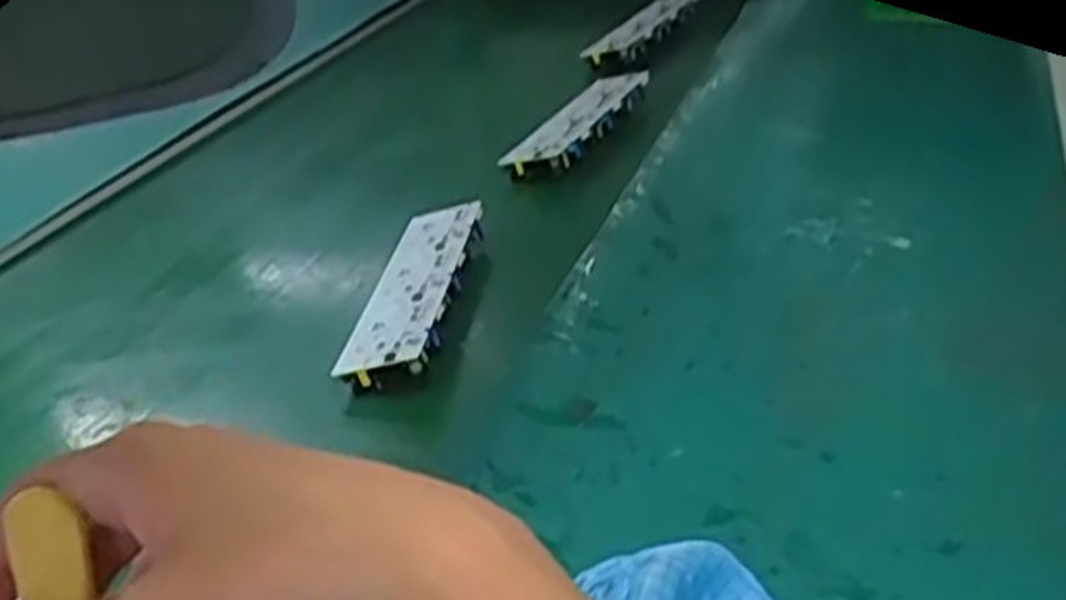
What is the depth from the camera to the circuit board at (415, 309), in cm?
81.3
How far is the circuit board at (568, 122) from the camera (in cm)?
108.0
